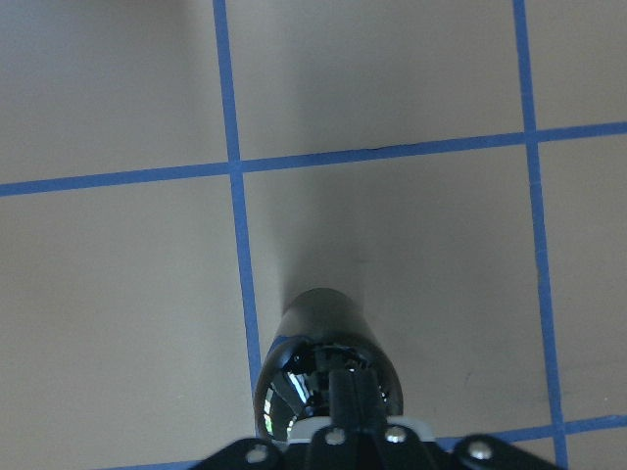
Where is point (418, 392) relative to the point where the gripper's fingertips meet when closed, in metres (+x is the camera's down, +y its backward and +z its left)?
(0.071, -0.210, -0.071)

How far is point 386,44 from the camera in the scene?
1.190 ft

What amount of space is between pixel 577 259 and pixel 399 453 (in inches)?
12.87

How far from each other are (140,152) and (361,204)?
0.598 ft

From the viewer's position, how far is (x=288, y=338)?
9.26 inches

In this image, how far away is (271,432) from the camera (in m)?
0.208

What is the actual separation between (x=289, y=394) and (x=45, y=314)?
26.3 centimetres

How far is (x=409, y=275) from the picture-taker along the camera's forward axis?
14.49 inches

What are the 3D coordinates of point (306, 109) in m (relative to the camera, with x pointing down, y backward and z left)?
(-0.100, -0.363, 0.009)

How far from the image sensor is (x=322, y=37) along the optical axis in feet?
1.188

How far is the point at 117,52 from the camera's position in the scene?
360 mm

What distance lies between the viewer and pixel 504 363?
370mm

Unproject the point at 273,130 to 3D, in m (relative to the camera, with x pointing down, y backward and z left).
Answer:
(-0.083, -0.364, 0.035)

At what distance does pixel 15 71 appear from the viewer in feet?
1.180

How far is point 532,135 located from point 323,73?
6.91 inches

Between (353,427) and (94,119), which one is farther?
(94,119)

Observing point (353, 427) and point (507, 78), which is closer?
point (353, 427)

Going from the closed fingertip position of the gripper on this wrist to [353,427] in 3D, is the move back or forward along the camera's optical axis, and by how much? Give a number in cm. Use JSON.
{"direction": "back", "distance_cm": 4.0}

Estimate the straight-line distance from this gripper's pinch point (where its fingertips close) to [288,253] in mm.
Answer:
213

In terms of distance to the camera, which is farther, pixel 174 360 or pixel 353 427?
pixel 174 360

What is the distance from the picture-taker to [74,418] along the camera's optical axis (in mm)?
368

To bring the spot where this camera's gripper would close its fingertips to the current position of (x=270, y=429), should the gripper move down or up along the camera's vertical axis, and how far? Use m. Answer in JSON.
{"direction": "down", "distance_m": 0.031}

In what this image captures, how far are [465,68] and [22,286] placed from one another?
1.308 ft

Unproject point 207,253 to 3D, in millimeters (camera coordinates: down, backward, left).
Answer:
(15, -366, 89)

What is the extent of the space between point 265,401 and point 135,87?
27.4 centimetres
